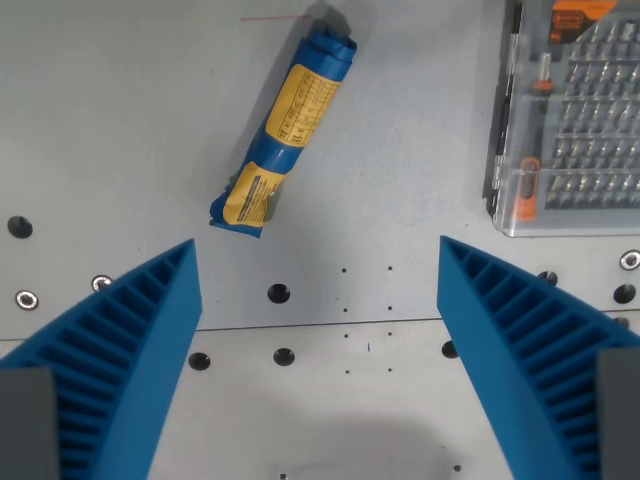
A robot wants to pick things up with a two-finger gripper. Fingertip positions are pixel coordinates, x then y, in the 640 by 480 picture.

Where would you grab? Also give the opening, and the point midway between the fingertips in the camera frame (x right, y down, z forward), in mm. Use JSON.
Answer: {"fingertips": [[244, 116], [315, 151]], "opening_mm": 54, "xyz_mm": [-29, -77, 417]}

